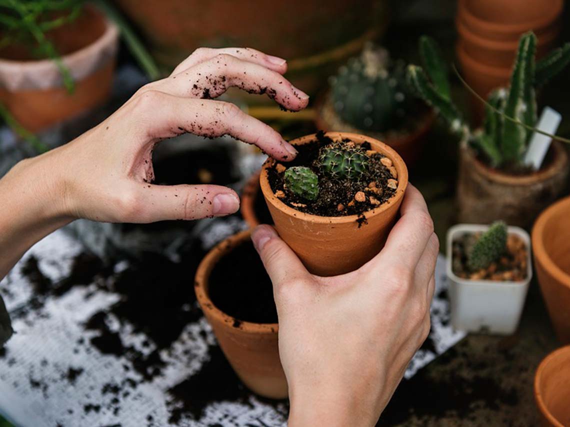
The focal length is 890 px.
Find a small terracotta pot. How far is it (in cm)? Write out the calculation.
Location: (245, 336)
Edges: (208, 253), (272, 398)
Size in the image = sqrt((272 - 208)**2 + (398 - 253)**2) = 158 px
Actual size ~ 10.3 cm
Distance = focal length * actual size / size in the image = 890 * 10.3 / 158 = 58.0 cm
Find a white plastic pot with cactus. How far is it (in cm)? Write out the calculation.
Location: (487, 276)
Edges: (487, 332), (488, 226)
Size in the image = sqrt((488 - 487)**2 + (332 - 226)**2) = 106 px
Actual size ~ 7.6 cm
Distance = focal length * actual size / size in the image = 890 * 7.6 / 106 = 63.8 cm
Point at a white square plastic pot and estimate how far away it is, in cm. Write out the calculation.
Location: (486, 293)
Edges: (473, 224), (493, 332)
Size in the image = sqrt((493 - 473)**2 + (332 - 224)**2) = 110 px
Actual size ~ 7.9 cm
Distance = focal length * actual size / size in the image = 890 * 7.9 / 110 = 63.9 cm
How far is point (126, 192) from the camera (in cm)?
50.2
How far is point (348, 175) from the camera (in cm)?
53.0
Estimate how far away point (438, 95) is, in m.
0.670
